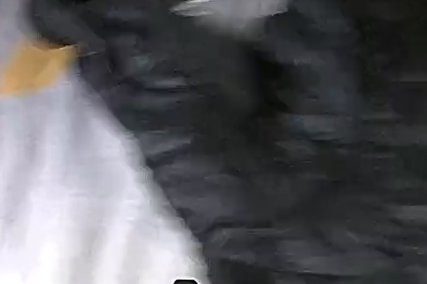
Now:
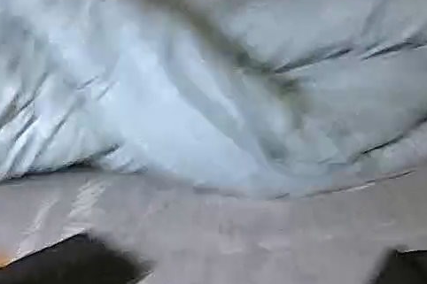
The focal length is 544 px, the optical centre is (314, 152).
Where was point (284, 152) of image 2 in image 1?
out of view
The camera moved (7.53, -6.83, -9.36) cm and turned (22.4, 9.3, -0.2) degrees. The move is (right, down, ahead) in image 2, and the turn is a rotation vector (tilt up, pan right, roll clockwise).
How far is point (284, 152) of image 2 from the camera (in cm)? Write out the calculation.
In image 1: out of view, so can't triangulate
Depth ≈ 66.2 cm
